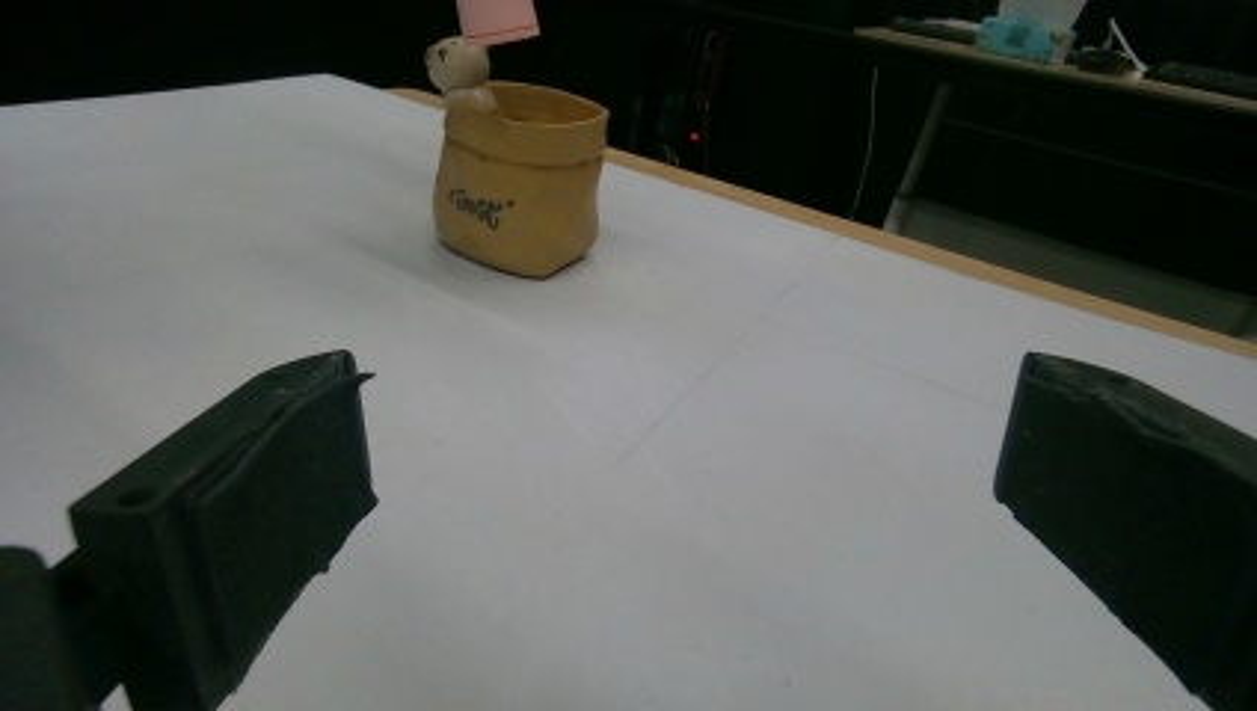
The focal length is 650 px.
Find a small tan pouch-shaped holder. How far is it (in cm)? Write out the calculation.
Position in the image: (520, 152)
Endpoints: (441, 166), (593, 191)
Span in pixels = sqrt((593 - 441)^2 + (191 - 166)^2) = 154 px
Actual span ≈ 7.4 cm
Distance from the camera = focal length * actual span / span in pixels = 650 * 7.4 / 154 = 31.2 cm
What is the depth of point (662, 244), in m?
0.379
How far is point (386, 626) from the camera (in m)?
0.158
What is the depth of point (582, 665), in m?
0.156
